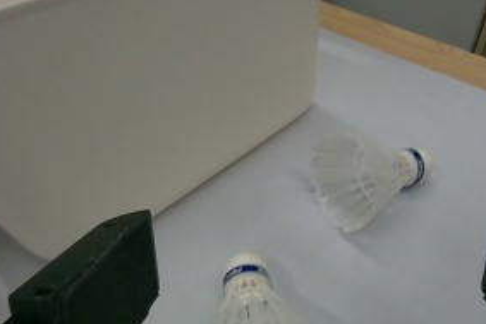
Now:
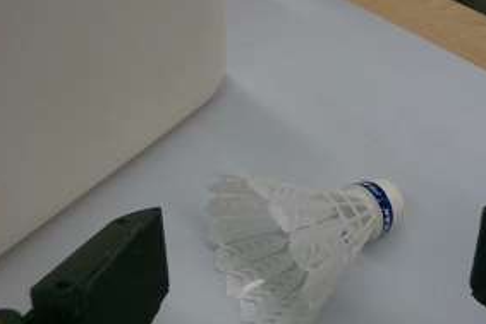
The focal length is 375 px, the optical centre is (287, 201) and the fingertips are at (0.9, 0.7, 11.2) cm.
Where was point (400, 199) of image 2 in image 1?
[430, 161]
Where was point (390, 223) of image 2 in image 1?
[422, 175]
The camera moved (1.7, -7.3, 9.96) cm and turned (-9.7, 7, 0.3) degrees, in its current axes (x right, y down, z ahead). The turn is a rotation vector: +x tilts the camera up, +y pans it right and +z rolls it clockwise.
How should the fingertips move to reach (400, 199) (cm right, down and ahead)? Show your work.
Same point in image 1: (430, 161)
Lens distortion: small
With the camera's turn undone = (430, 161) rotated by (9.7, -7, -0.3) degrees = (383, 97)
Shift in y = 97 - 199 = -102 px
Pixels from centre = 97 - 201 = -104 px
Depth = (focal length × move down - pixels from centre × move ahead) / shift = (375 × (-7.3) - (-104) × 9.96) / (-102) = (-2737.5 - (-1035.84)) / (-102) = -1701.66 / (-102) = 16.7 cm
Right of the camera = (x - centre x) × depth / focal length = (400 - 287) × 16.7 / 375 = 5.0 cm
Down from the camera = (y - centre y) × depth / focal length = (199 - 201) × 16.7 / 375 = -0.1 cm
Offset = (right, down, depth) - fingertips = (5.0, -0.1, 16.7) - (0.9, 0.7, 11.2) = (4.1, -0.8, 5.5) cm
Would closing now pinch that exact spot? no
